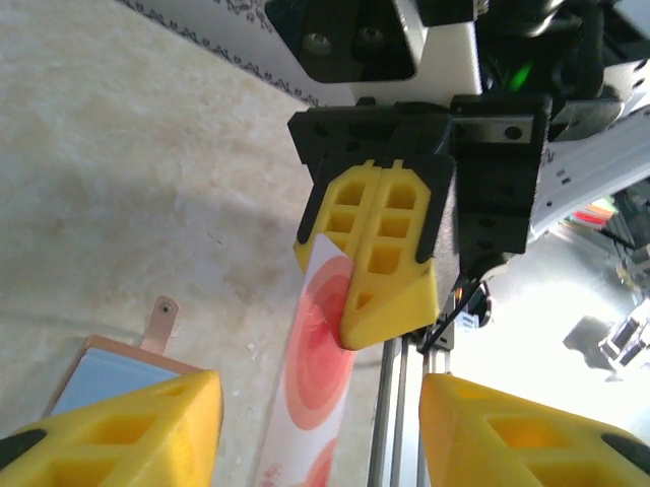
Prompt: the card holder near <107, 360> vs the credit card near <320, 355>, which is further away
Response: the card holder

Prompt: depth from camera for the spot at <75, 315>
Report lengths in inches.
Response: 13.4 inches

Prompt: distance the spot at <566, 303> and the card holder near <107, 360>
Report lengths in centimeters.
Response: 67.2 centimeters

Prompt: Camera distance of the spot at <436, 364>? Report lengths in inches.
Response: 18.7 inches

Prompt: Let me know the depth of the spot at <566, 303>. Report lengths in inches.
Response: 25.8 inches

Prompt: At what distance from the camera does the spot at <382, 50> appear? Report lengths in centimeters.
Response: 12.5 centimeters

